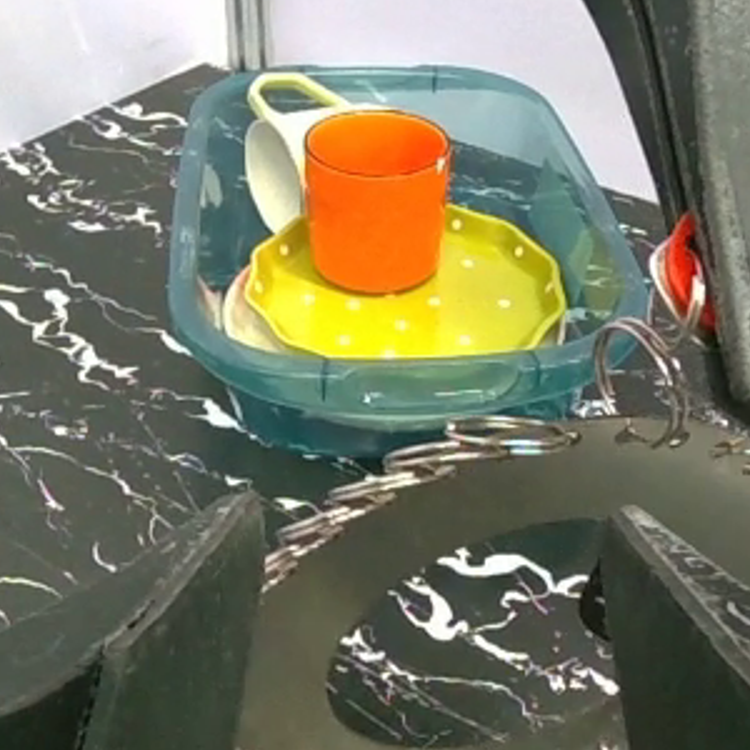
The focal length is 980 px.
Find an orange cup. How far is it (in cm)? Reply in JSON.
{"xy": [376, 196], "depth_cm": 55.7}
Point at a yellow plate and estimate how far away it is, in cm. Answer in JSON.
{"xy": [421, 303], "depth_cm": 60.4}
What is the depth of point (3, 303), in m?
0.612
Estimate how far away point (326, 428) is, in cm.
50.1
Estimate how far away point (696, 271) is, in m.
0.149
